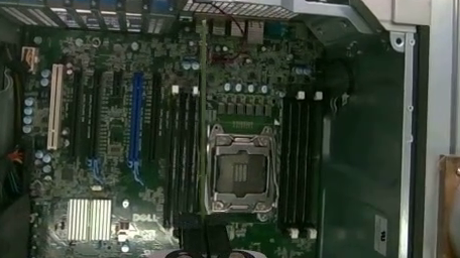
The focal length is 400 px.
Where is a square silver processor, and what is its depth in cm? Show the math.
Position in the image: (240, 179)
Edges: (241, 135), (241, 212)
Apparent span = 212 − 135 = 77 px
True span ≈ 8.1 cm
Depth = focal length × true span / apparent span = 400 × 8.1 / 77 = 42.1 cm
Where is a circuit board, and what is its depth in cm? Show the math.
Position in the image: (126, 108)
Edges: (32, 158), (296, 143)
Apparent span = √((296 − 32)² + (158 − 143)²) = 264 px
True span ≈ 27.8 cm
Depth = focal length × true span / apparent span = 400 × 27.8 / 264 = 42.1 cm
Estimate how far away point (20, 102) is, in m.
0.399
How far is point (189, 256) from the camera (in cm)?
11.0
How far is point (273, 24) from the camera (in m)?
0.418
